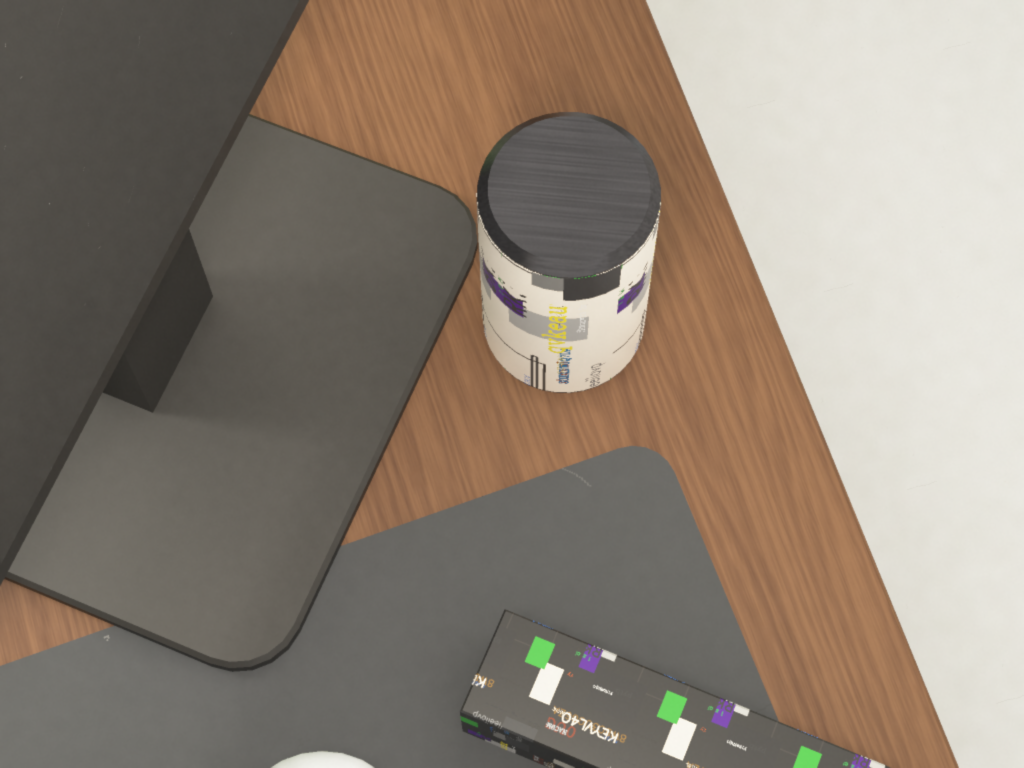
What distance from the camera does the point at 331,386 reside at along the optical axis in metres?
0.82

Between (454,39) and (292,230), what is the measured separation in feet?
0.39

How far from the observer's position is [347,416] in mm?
819

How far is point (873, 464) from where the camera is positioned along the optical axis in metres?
1.55

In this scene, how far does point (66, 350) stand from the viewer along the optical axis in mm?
676

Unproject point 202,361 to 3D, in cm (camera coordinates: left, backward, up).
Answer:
(12.5, -82.8, 0.9)

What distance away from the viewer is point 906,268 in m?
1.61

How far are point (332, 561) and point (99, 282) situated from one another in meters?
0.17

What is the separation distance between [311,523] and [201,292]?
10.4 cm

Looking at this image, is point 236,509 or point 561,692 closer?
point 561,692

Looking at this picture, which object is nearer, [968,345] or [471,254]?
[471,254]

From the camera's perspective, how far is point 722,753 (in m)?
0.74

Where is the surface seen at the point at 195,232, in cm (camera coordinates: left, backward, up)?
(13.1, -84.8, 6.3)

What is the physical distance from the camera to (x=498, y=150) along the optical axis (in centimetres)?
73.8

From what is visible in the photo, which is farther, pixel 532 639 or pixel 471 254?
pixel 471 254

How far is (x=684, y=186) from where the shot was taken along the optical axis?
867mm

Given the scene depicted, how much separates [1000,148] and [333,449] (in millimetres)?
980

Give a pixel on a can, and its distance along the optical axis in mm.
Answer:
(566, 249), 723 mm
